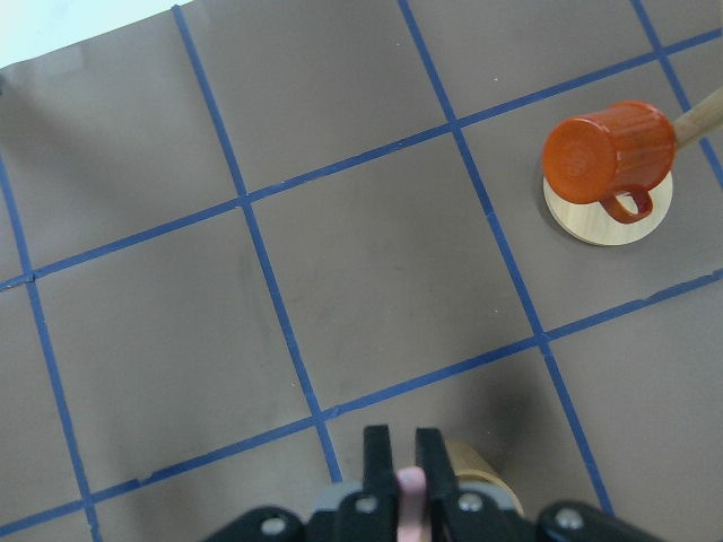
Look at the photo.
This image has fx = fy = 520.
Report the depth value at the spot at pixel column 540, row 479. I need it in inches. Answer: About 20.0 inches.
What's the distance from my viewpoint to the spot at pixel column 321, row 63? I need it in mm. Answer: That's 583 millimeters.
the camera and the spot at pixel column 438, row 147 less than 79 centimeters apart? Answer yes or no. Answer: Yes
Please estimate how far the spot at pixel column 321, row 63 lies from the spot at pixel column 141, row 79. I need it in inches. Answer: 8.0 inches or so.
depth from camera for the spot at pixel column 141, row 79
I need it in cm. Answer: 58.9 centimeters or so.
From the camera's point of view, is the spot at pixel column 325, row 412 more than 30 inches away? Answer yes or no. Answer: No
